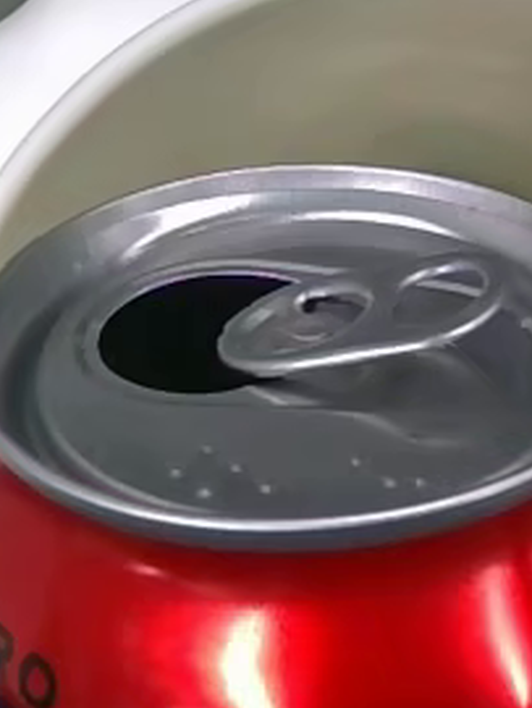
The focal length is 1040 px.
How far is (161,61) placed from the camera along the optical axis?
0.202m

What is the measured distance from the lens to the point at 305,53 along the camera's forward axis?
220 mm

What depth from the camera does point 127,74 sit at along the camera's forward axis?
200 mm

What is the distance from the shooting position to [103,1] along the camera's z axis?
0.462 meters

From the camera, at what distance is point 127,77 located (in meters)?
0.200
